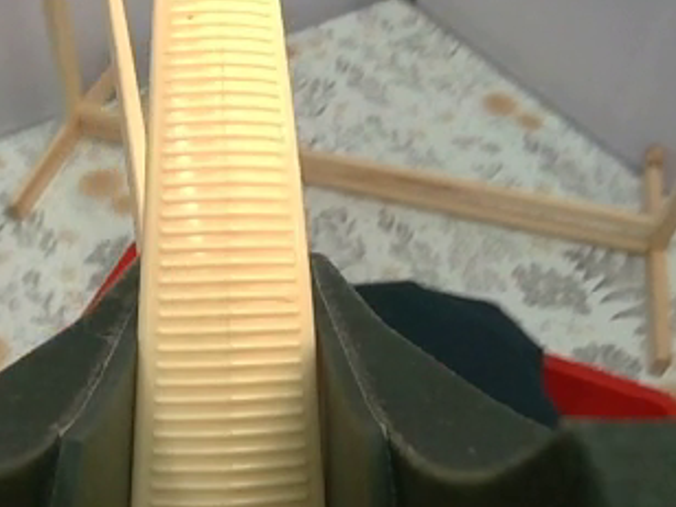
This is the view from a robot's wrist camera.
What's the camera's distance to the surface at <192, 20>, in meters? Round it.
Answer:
0.11 meters
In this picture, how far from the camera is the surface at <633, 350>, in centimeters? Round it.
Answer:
78 centimeters
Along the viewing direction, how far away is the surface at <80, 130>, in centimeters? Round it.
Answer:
89 centimeters
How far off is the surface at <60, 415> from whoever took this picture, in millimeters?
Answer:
78 millimeters
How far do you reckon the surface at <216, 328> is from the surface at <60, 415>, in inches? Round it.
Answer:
1 inch
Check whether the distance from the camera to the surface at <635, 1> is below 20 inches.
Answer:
No
